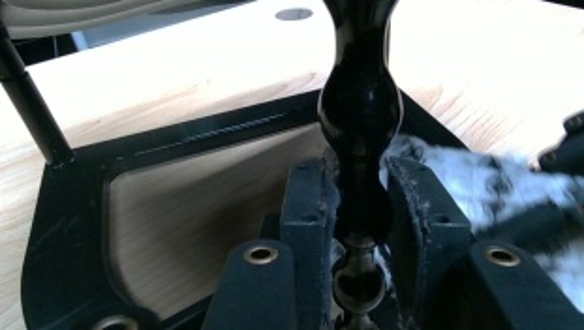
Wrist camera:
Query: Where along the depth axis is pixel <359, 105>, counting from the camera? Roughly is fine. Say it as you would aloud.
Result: three inches
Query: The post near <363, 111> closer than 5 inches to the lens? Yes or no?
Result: yes
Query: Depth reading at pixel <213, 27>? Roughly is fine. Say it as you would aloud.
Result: twenty inches
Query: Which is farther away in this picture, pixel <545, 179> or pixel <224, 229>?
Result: pixel <224, 229>
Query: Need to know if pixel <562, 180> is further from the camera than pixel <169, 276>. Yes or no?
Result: no
